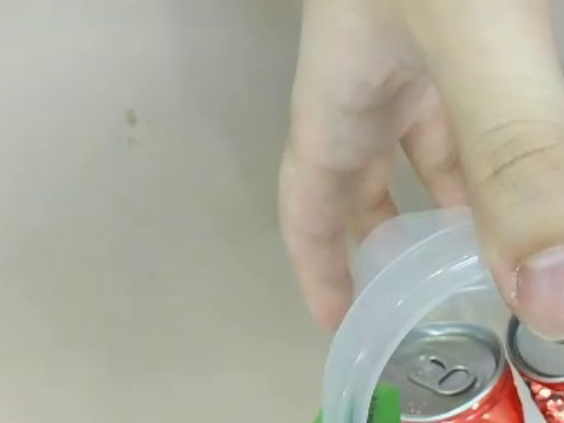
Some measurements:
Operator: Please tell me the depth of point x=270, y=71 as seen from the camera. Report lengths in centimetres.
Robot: 32.7 centimetres
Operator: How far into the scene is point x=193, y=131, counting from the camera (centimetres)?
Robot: 33.4 centimetres
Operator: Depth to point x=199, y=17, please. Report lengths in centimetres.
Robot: 31.9 centimetres
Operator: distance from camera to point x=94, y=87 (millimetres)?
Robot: 326 millimetres
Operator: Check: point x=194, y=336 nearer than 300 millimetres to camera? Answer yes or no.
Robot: no
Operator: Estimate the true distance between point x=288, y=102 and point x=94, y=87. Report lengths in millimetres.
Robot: 109 millimetres
